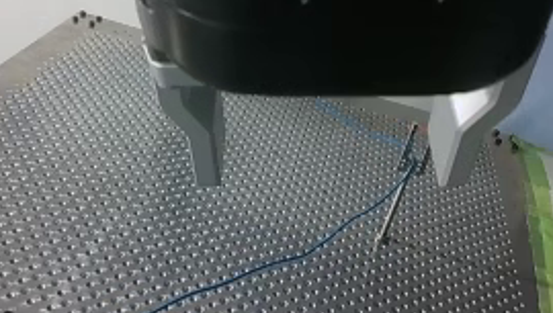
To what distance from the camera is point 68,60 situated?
983 millimetres

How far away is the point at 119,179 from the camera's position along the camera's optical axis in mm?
765

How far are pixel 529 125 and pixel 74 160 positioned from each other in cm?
90.4

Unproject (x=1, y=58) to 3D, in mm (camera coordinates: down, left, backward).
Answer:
(-284, 794, -1804)

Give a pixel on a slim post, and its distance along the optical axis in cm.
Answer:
[398, 197], 74.3 cm

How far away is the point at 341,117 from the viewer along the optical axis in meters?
1.020

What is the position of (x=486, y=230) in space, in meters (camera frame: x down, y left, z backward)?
(0.100, -0.285, -0.847)

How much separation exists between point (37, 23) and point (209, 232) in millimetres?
1234

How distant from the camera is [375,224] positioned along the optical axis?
80.4 centimetres

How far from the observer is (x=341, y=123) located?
1.007m

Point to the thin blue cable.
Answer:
(250,273)

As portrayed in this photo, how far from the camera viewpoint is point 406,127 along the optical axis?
1.043 metres

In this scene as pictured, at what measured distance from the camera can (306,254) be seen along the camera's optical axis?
718mm

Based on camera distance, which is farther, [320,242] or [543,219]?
[543,219]

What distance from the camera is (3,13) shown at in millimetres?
1715

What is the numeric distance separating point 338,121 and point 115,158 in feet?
1.243

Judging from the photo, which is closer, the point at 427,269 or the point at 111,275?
the point at 111,275

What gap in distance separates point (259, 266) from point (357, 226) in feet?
0.534

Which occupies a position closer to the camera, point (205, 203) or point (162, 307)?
point (162, 307)
